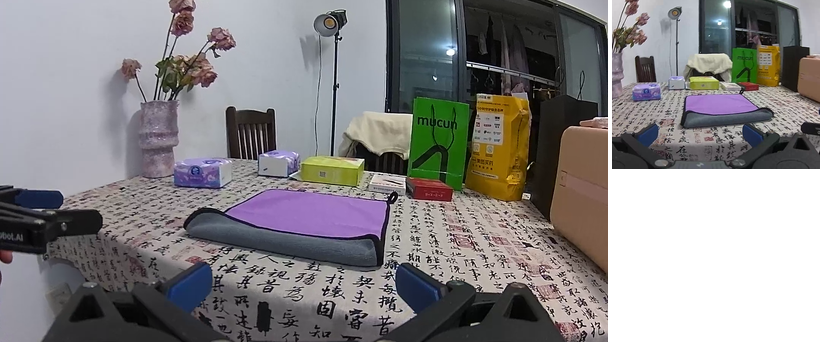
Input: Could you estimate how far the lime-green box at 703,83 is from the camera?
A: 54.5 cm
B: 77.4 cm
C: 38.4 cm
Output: B
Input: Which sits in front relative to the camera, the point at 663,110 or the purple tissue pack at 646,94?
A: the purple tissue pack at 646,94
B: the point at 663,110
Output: B
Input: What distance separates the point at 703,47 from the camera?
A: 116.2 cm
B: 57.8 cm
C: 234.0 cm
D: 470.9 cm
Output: C
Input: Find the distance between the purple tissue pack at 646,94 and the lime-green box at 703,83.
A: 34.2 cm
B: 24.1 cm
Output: A
